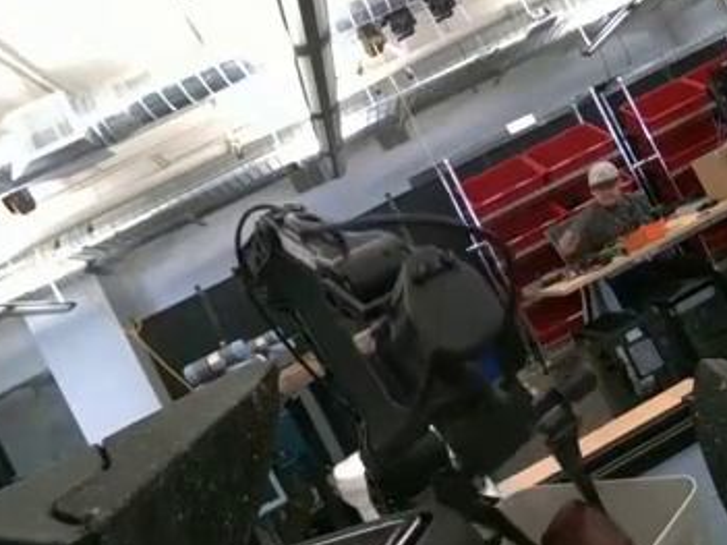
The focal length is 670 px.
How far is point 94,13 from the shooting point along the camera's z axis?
3.334 m

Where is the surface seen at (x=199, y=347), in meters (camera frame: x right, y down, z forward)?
(-1.109, 0.513, 4.674)

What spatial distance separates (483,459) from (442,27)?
181.72 inches

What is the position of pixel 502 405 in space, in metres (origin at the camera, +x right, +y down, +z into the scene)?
(0.093, 0.089, 0.438)

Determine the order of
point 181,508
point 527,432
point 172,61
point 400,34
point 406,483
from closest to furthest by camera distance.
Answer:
1. point 181,508
2. point 527,432
3. point 406,483
4. point 172,61
5. point 400,34

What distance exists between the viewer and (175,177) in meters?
4.866

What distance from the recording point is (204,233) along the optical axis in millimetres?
5116

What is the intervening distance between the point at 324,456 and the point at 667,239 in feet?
5.781

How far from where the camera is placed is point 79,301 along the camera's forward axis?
5.176 meters

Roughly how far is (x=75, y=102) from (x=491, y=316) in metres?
3.802

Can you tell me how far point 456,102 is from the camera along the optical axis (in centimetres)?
491.9

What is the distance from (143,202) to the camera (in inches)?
191.03

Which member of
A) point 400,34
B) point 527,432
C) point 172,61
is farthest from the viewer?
point 400,34

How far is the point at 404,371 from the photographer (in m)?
0.469

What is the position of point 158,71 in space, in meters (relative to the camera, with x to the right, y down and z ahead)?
(-1.126, -1.115, 3.778)

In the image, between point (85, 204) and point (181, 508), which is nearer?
point (181, 508)

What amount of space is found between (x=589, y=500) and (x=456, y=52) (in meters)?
4.603

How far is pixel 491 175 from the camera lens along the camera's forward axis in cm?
441.8

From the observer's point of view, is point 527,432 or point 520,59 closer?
point 527,432

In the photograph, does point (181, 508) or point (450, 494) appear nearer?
point (181, 508)

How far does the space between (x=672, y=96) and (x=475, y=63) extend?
4.546 ft

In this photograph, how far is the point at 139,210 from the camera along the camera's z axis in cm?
484.4

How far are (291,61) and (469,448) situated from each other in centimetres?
356.3
